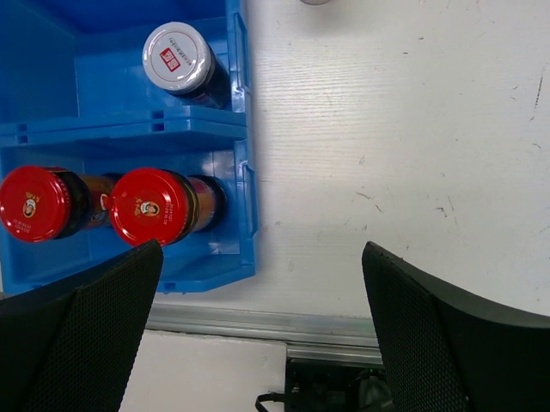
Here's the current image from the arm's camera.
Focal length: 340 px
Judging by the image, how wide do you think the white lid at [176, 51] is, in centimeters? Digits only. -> 6.3
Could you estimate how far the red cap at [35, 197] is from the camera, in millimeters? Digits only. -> 280
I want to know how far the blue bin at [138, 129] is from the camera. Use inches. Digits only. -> 11.6
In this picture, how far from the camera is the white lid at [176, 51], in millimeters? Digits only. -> 298
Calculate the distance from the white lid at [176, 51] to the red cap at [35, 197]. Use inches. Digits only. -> 6.9
